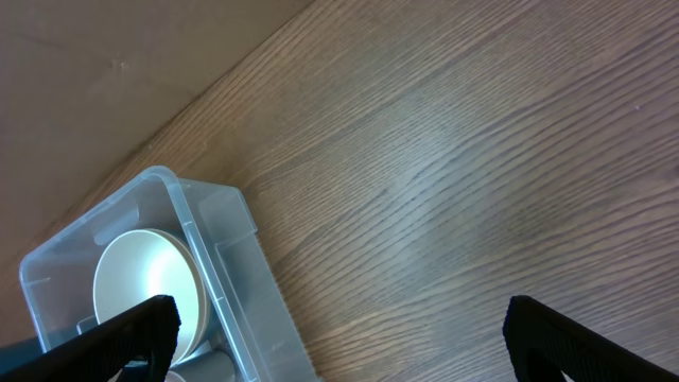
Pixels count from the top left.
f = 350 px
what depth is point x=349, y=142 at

16.5 inches

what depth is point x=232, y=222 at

17.8 inches

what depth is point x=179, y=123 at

20.2 inches

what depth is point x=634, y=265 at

12.6 inches

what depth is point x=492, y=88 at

14.3 inches

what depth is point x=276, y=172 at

17.9 inches

